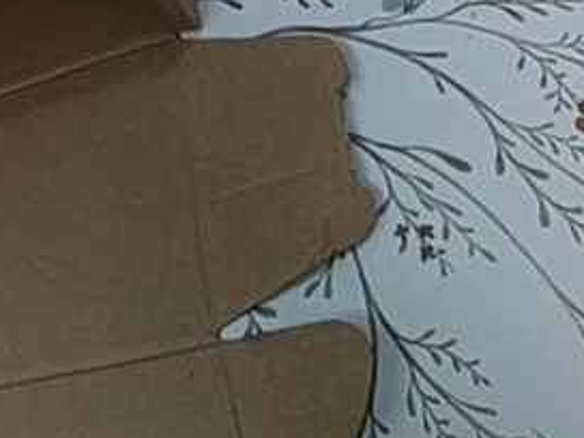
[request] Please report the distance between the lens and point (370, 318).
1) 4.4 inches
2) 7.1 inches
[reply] 2) 7.1 inches
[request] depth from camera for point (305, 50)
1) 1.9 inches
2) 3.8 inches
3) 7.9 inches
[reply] 3) 7.9 inches
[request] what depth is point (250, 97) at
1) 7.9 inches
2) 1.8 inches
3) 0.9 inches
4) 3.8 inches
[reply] 1) 7.9 inches
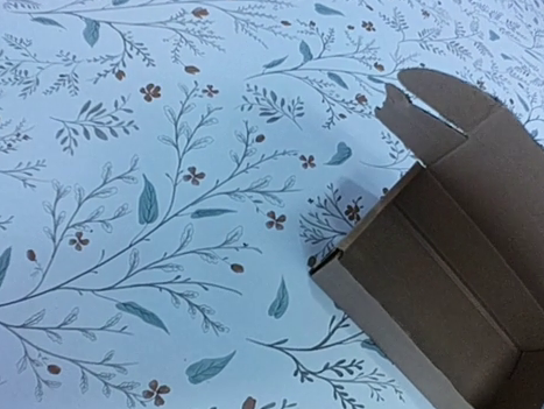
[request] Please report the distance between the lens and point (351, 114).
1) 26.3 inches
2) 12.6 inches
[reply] 2) 12.6 inches
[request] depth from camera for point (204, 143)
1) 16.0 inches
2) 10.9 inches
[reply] 2) 10.9 inches
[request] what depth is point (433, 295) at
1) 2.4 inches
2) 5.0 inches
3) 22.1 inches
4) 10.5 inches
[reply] 4) 10.5 inches
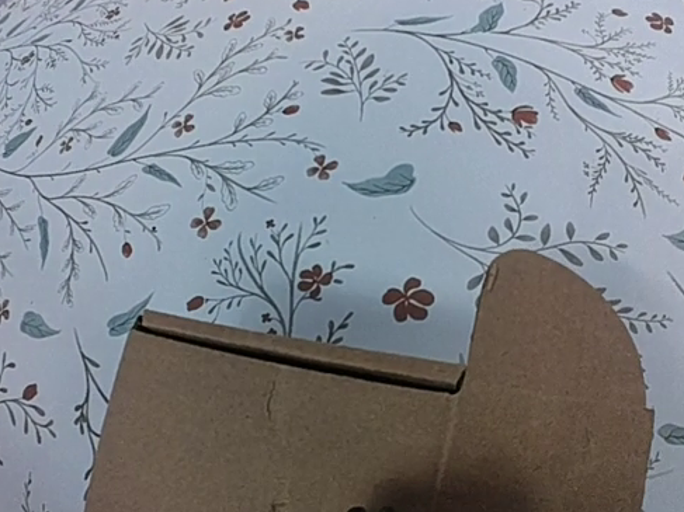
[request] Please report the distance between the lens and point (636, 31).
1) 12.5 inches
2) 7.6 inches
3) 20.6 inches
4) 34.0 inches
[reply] 2) 7.6 inches
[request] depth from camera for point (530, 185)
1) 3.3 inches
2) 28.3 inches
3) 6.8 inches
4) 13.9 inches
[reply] 3) 6.8 inches
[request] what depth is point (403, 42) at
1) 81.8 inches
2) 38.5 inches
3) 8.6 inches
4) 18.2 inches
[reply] 3) 8.6 inches
